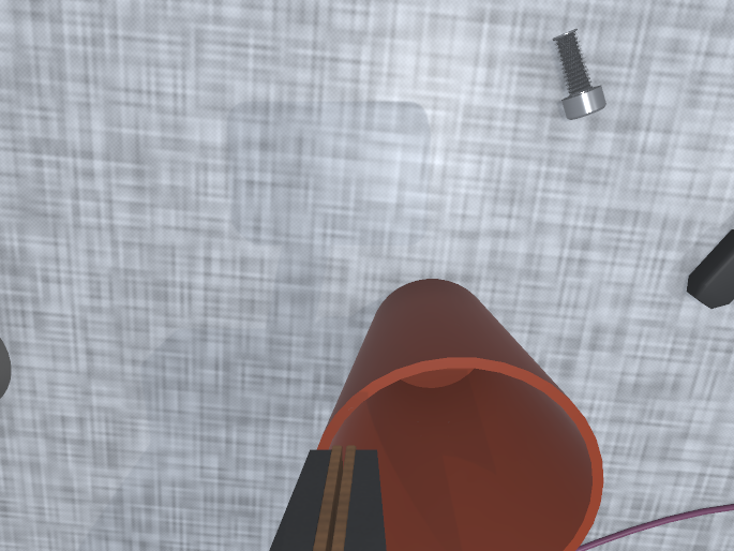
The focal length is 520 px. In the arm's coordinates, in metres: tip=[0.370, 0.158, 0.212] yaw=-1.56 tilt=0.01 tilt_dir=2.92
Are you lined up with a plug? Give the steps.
Plug: pixel (733, 263)
Where the gripper would land: (372, 273)
Gap right in the image ≈ 0.152 m
Gap up in the image ≈ 0.007 m
Image right, in the arm's axes = (cos(yaw), sin(yaw)) = (cos(-1.56), sin(-1.56)) = (0.011, -1.000)
Image up, in the arm's axes = (-sin(yaw), cos(yaw)) = (1.000, 0.011)
Move = gap right × image right + gap up × image up = 0.152 × (0.011, -1.000) + 0.007 × (1.000, 0.011) = (0.009, -0.152) m
Goal = tip + move = (0.370, 0.158) + (0.009, -0.152) = (0.379, 0.006) m
Distance to move = √(0.009² + (-0.152)²) = 0.152 m
Lined up (within 0.02 m)? 0.152 ≥ 0.02, so no
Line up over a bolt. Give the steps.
Bolt: pixel (577, 79)
Where the gripper would land: (372, 273)
Gap right in the image ≈ 0.081 m
Gap up in the image ≈ 0.081 m
Image right, in the arm's axes = (cos(yaw), sin(yaw)) = (cos(-1.56), sin(-1.56)) = (0.011, -1.000)
Image up, in the arm's axes = (-sin(yaw), cos(yaw)) = (1.000, 0.011)
Move = gap right × image right + gap up × image up = 0.081 × (0.011, -1.000) + 0.081 × (1.000, 0.011) = (0.082, -0.080) m
Goal = tip + move = (0.370, 0.158) + (0.082, -0.080) = (0.452, 0.078) m
Distance to move = √(0.082² + (-0.080)²) = 0.115 m
Already lined up (within 0.02 m)? 0.115 ≥ 0.02, so no
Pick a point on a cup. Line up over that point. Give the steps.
Cup: pixel (466, 433)
Where the gripper would land: (372, 273)
Gap right in the image ≈ 0.038 m
Gap up in the image ≈ -0.057 m
Image right, in the arm's axes = (cos(yaw), sin(yaw)) = (cos(-1.56), sin(-1.56)) = (0.011, -1.000)
Image up, in the arm's axes = (-sin(yaw), cos(yaw)) = (1.000, 0.011)
Move = gap right × image right + gap up × image up = 0.038 × (0.011, -1.000) + (-0.057) × (1.000, 0.011) = (-0.057, -0.039) m
Goal = tip + move = (0.370, 0.158) + (-0.057, -0.039) = (0.313, 0.119) m
Distance to move = √((-0.057)² + (-0.039)²) = 0.069 m
Already lined up (within 0.02 m)? 0.069 ≥ 0.02, so no
